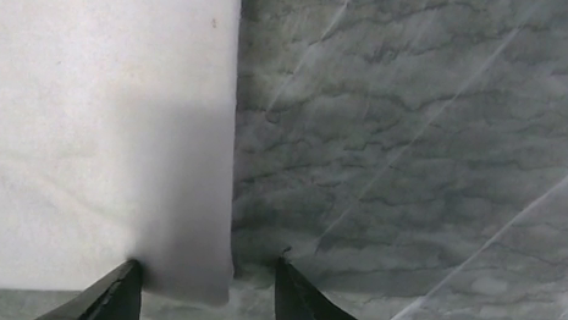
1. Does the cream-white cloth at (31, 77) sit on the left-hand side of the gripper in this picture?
yep
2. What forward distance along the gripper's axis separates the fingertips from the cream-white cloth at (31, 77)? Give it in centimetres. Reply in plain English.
Projected onto the approach axis, the distance from the fingertips to the cream-white cloth at (31, 77) comes to 1.5 centimetres.
